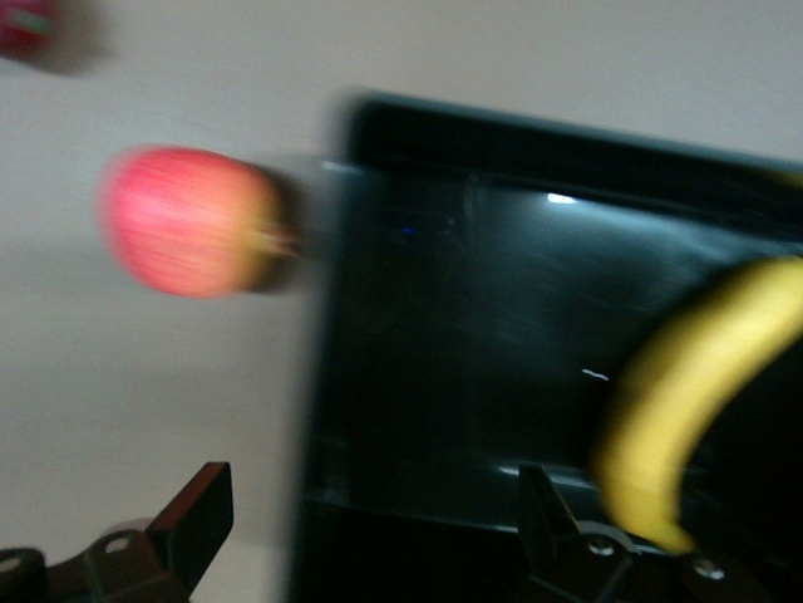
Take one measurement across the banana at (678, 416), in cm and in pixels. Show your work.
Physical size: about 17.2 cm
Opposite edges: (623, 528), (758, 260)
Apparent size = sqrt((758 - 623)^2 + (528 - 260)^2) = 300 px
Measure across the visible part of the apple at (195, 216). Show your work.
Physical size: about 6.9 cm
Opposite edges: (195, 150), (195, 297)
Apparent size = 297 - 150 = 147 px
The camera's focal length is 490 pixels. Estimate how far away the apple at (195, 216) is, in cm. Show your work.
Distance from the camera = focal length * physical size / apparent size = 490 * 6.9 / 147 = 23.0 cm
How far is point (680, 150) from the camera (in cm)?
17.3
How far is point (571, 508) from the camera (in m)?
0.31
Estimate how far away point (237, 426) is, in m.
0.31
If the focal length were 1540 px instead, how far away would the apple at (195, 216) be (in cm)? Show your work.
Distance from the camera = focal length * physical size / apparent size = 1540 * 6.9 / 147 = 72.3 cm
